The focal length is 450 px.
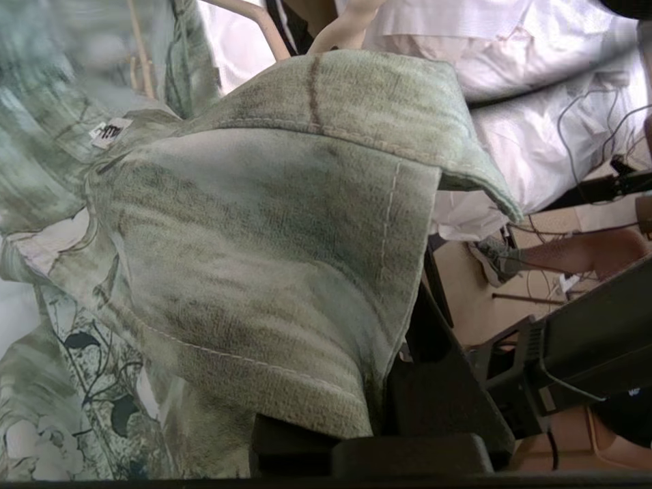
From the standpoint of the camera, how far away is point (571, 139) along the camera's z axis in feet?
3.459

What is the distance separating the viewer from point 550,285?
6.683 feet

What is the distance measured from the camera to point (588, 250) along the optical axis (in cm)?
155.4

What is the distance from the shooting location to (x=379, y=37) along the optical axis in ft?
3.160

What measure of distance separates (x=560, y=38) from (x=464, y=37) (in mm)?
251

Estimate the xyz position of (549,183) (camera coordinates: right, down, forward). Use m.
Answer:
(0.501, -0.137, 1.017)

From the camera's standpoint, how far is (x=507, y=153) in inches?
37.18

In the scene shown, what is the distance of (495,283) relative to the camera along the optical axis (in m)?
1.807

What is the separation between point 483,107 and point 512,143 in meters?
0.096

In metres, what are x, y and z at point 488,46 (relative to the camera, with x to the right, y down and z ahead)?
(0.322, -0.393, 0.896)

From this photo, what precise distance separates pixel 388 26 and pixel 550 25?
342 millimetres

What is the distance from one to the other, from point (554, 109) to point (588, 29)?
0.223 metres

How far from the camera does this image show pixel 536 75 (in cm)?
94.5

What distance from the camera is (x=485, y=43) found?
89.2cm

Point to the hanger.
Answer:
[261,25]
